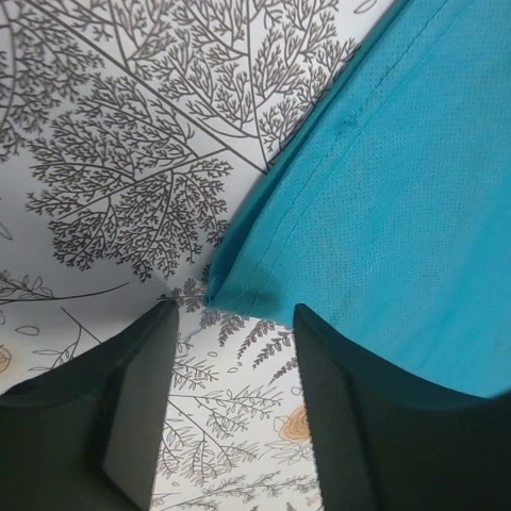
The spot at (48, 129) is 0.0cm above the table.
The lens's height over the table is 11.1cm.
